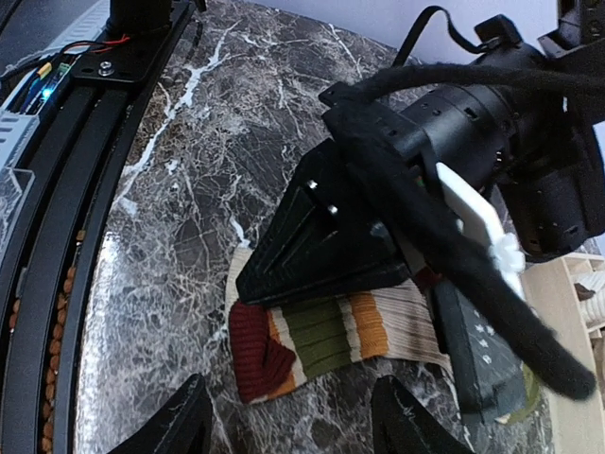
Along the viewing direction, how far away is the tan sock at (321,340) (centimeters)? around 16.7 centimeters
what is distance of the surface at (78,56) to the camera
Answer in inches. around 8.7 inches
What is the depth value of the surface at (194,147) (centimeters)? around 21.7 centimeters
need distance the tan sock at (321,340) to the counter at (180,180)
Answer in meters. around 0.132 meters
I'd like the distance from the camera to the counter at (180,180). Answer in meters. around 0.200 meters
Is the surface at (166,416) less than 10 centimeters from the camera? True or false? true
